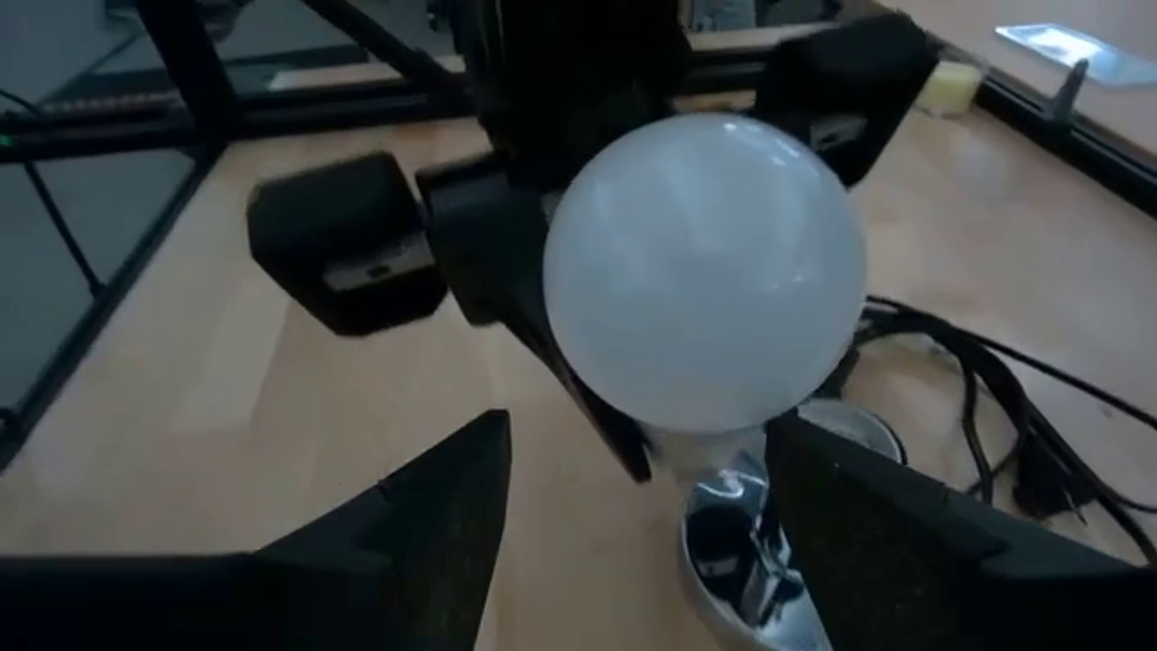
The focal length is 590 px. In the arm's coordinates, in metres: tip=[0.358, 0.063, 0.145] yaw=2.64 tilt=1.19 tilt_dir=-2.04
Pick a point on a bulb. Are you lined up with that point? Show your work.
Bulb: pixel (705, 255)
Where the gripper would land if lowered straight down: (637, 429)
Error right in the image ≈ 0.011 m
Error up in the image ≈ 0.007 m
Image right, in the arm's axes = (cos(yaw), sin(yaw)) = (cos(2.64), sin(2.64)) = (-0.877, 0.481)
Image up, in the arm's axes = (-sin(yaw), cos(yaw)) = (-0.481, -0.877)
Move = error right · image right + error up · image up = 0.011 · (-0.877, 0.481) + 0.007 · (-0.481, -0.877) = (-0.013, -0.001) m
New position = tip + move = (0.358, 0.063) + (-0.013, -0.001) = (0.345, 0.062) m
Length of the move = √((-0.013)² + (-0.001)²) = 0.013 m
Lined up (within 0.02 m)? 0.013 < 0.02, so yes
